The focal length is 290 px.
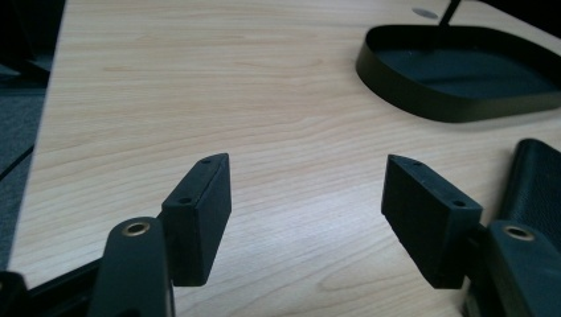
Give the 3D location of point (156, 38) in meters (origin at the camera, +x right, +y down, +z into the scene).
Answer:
(-0.129, -0.125, 0.298)

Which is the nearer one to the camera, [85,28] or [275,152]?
[275,152]

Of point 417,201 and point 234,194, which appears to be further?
point 234,194

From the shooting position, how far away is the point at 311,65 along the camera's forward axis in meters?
0.31

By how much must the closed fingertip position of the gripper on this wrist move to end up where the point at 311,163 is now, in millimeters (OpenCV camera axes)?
(13, -4, 96)

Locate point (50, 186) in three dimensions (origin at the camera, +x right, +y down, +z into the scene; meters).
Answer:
(-0.132, 0.016, 0.163)

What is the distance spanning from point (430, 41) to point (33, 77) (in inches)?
55.30

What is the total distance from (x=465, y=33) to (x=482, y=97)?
13.6 centimetres

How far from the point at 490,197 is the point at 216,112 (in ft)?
0.73

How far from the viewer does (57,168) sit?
6.80 inches

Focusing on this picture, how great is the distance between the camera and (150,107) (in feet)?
0.73

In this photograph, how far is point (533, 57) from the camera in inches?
15.64

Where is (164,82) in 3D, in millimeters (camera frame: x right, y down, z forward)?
(-101, -66, 248)

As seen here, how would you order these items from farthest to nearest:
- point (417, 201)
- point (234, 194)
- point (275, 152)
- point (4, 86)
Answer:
1. point (4, 86)
2. point (275, 152)
3. point (234, 194)
4. point (417, 201)

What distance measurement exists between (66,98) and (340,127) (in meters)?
0.21

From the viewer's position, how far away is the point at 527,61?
404mm

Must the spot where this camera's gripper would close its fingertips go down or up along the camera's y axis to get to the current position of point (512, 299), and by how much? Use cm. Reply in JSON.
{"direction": "down", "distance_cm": 1.7}

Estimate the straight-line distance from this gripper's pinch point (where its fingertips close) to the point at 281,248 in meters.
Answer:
0.06

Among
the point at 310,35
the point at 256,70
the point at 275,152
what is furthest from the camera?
the point at 310,35

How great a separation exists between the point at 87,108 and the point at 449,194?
0.24m

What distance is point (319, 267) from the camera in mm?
157

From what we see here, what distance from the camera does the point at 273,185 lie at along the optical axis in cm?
19.0

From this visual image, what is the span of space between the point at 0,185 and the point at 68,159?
91.6 cm

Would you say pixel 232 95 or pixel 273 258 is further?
pixel 232 95

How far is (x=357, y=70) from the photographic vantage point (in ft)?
1.03

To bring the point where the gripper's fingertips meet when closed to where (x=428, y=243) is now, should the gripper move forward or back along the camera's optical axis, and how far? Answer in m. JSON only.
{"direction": "back", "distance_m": 0.036}

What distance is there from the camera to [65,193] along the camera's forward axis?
16.2cm
